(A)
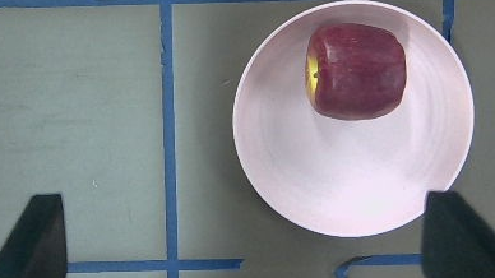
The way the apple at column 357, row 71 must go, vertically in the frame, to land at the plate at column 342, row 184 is down.
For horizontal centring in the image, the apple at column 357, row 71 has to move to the left.
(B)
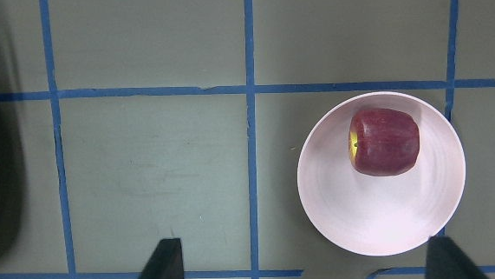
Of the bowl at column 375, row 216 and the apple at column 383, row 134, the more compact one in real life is the apple.
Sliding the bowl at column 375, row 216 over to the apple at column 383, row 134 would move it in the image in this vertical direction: up.
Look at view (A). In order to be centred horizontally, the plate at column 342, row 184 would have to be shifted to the left.
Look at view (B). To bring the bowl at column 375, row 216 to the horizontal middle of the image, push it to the left.
